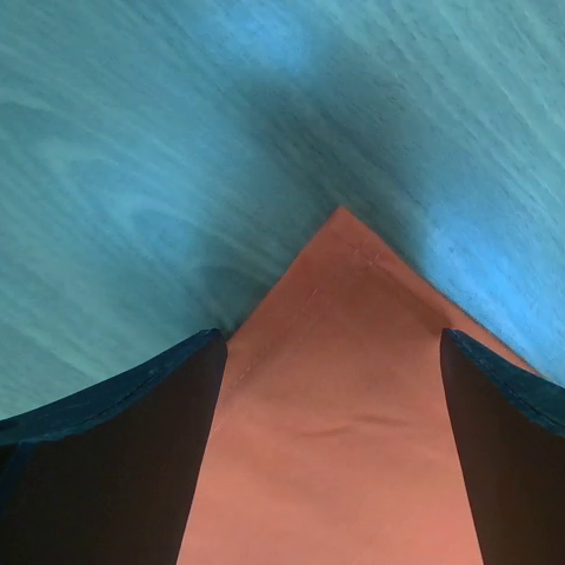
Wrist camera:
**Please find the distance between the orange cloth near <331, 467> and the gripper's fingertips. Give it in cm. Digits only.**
5.9

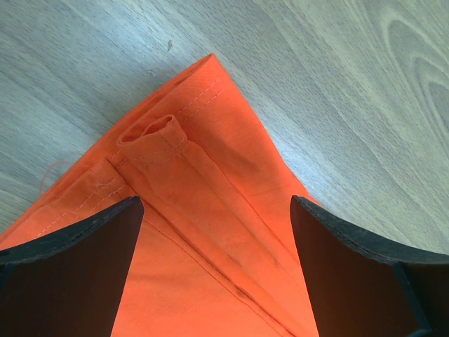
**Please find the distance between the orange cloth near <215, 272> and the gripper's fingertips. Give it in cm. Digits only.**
7.3

